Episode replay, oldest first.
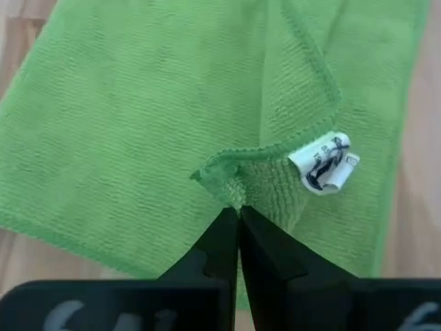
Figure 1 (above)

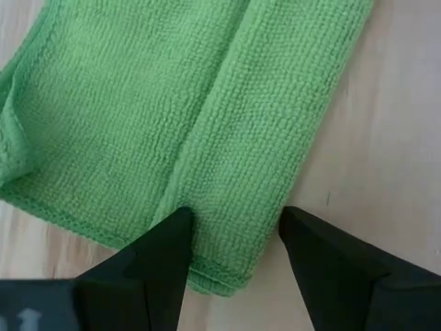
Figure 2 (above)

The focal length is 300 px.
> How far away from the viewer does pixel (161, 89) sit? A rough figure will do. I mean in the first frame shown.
149 millimetres
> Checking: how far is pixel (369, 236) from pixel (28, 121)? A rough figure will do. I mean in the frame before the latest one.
170 millimetres
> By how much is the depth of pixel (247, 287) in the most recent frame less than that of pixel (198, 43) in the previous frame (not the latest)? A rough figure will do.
53 millimetres
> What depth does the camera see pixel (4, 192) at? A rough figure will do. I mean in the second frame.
108 millimetres
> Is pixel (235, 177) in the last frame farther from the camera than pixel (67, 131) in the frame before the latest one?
No
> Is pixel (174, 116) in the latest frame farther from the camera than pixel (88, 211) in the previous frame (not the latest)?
No
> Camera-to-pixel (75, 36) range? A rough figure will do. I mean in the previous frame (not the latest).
157 millimetres
